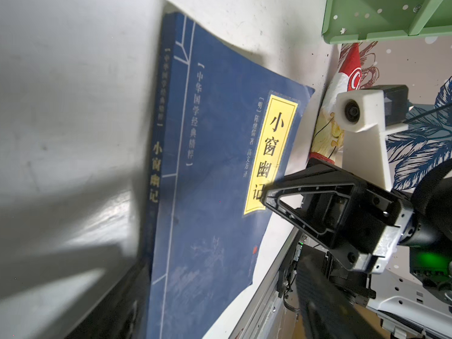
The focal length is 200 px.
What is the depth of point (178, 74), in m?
0.090
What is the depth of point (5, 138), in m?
0.055
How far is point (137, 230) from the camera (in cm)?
9.9
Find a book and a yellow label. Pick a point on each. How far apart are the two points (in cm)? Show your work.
Book: at (230, 109), depth ≈ 12.2 cm
Yellow label: at (280, 113), depth ≈ 16.9 cm
Gap across the image ≈ 4.4 cm
Depth gap = 16.9 - 12.2 = 4.7 cm
Straight-line distance = sqrt(gap across the image^2 + depth gap^2) = sqrt(4.4^2 + 4.7^2) = 6.4 cm
